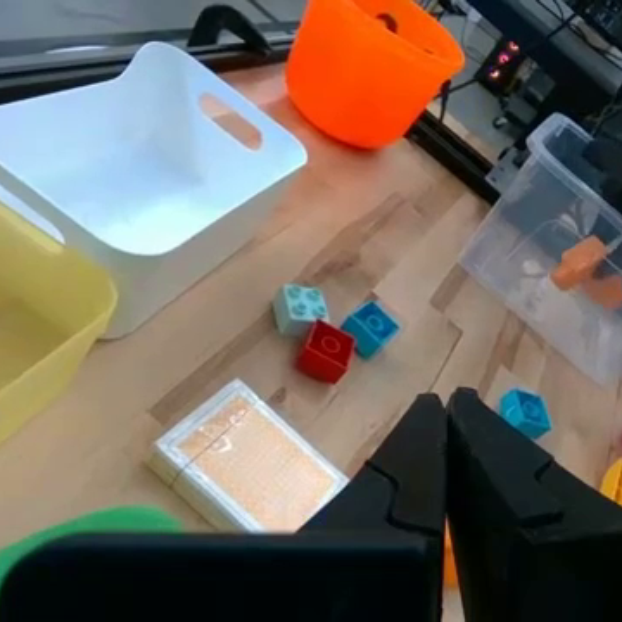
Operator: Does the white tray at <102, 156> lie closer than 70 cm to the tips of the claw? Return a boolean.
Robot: true
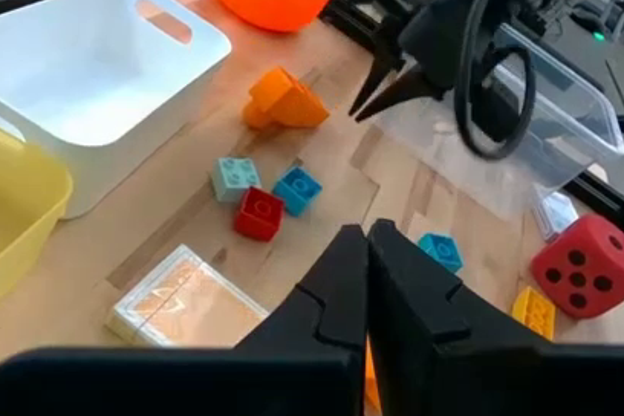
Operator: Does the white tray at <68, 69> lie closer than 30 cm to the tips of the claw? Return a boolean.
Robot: false
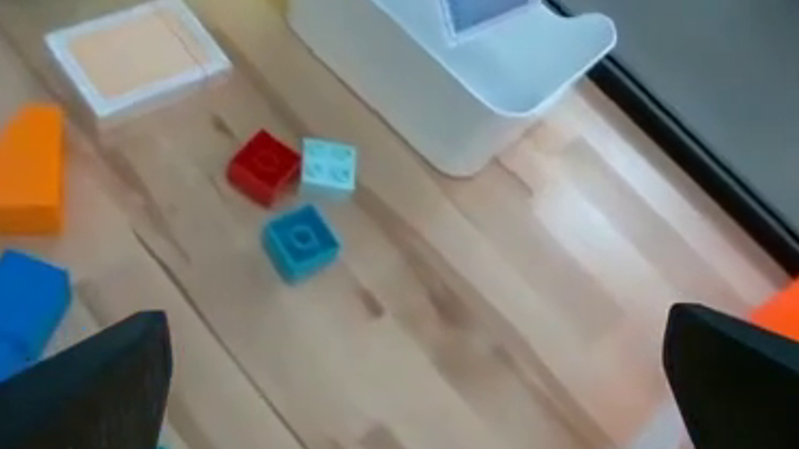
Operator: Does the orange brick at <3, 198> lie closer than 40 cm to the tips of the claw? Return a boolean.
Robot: true
